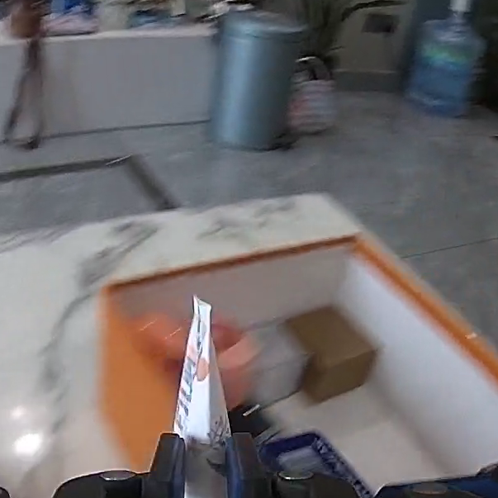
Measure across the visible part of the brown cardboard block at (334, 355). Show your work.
Physical size ≈ 7.2 cm
Endpoints: (319, 309), (347, 391)
Size in the image = sqrt((347 - 319)^2 + (391 - 309)^2) = 87 px
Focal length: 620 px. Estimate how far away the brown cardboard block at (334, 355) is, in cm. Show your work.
Depth = focal length * physical size / size in the image = 620 * 7.2 / 87 = 51.3 cm
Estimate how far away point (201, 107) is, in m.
1.96
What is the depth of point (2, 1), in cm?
176.8
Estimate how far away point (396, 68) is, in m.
2.58
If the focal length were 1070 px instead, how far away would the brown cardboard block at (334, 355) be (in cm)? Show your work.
Depth = focal length * physical size / size in the image = 1070 * 7.2 / 87 = 88.6 cm
